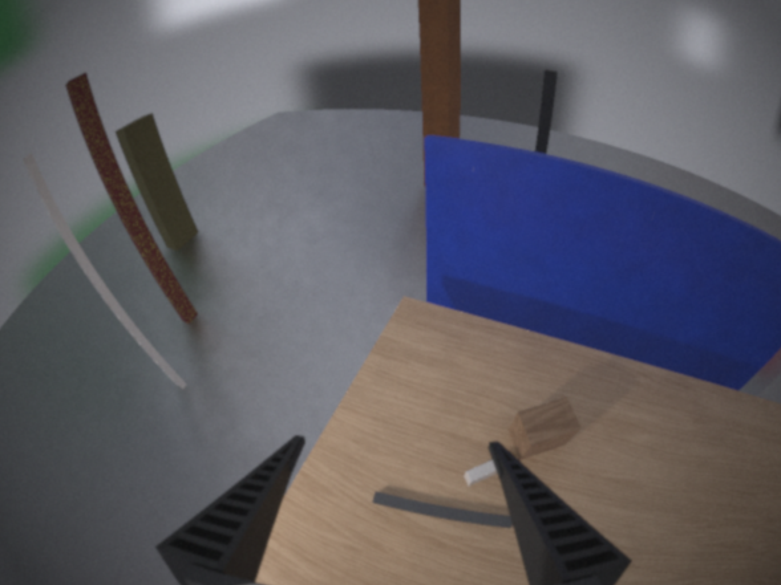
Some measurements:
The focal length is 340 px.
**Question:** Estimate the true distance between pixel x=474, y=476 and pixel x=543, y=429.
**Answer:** 11.1 cm.

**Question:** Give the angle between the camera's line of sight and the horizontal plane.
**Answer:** 44°.

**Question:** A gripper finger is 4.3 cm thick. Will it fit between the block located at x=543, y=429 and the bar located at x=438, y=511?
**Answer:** Yes.

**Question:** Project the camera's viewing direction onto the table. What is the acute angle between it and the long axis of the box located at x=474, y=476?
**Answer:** 76°.

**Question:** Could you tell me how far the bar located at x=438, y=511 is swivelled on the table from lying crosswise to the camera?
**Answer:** 16°.

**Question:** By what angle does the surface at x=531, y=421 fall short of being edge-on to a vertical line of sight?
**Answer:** 90°.

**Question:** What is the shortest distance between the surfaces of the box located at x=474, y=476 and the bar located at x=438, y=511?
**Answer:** 3.6 cm.

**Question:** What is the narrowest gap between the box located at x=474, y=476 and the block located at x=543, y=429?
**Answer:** 2.6 cm.

